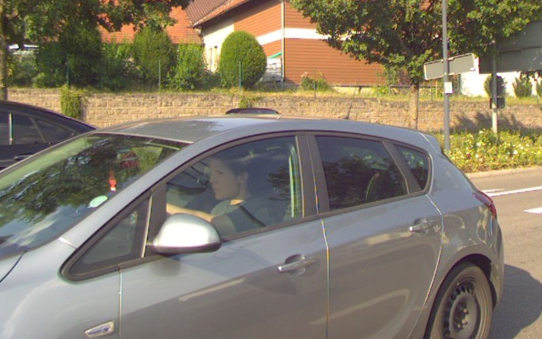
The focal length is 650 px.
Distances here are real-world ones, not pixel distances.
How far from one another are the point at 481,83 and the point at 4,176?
33897 mm

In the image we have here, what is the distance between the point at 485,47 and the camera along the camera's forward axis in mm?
17280

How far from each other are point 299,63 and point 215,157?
27.9 metres

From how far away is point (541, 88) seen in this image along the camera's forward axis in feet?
118

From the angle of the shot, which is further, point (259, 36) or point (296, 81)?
point (259, 36)

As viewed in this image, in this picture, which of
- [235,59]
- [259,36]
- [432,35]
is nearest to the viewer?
[432,35]

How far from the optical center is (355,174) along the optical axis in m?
3.93

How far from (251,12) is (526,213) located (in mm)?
26573

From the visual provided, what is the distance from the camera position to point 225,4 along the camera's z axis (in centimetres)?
4045

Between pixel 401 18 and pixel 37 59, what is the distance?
45.7 feet

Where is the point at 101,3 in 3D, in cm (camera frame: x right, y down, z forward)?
(-270, -253, 1013)

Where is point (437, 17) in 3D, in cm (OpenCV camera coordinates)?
(459, -402, 1747)

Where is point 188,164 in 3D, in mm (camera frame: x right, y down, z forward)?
(-341, -22, 2699)

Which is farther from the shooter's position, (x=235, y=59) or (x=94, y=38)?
(x=235, y=59)

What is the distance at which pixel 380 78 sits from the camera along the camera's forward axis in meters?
32.0

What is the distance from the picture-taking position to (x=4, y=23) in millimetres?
10250

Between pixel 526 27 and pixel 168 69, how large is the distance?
13.9 meters

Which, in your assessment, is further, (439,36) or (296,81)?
(296,81)

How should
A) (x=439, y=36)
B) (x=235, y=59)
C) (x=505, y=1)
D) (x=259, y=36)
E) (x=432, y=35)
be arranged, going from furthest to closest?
(x=259, y=36) → (x=235, y=59) → (x=432, y=35) → (x=439, y=36) → (x=505, y=1)

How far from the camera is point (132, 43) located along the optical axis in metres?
25.6

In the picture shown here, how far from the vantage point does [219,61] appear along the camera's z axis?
2705 cm

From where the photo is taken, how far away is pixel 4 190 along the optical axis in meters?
3.33

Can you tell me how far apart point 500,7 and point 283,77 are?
15239mm
